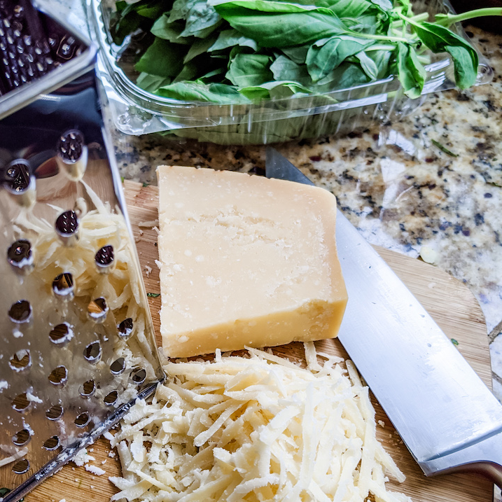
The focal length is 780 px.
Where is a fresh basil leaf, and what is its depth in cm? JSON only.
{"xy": [282, 26], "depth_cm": 34.8}
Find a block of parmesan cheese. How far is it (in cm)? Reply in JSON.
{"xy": [244, 262], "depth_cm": 31.9}
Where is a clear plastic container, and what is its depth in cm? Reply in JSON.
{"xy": [275, 110], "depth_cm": 36.0}
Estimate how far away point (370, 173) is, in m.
0.39
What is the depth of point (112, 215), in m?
0.25
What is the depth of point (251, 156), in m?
0.39
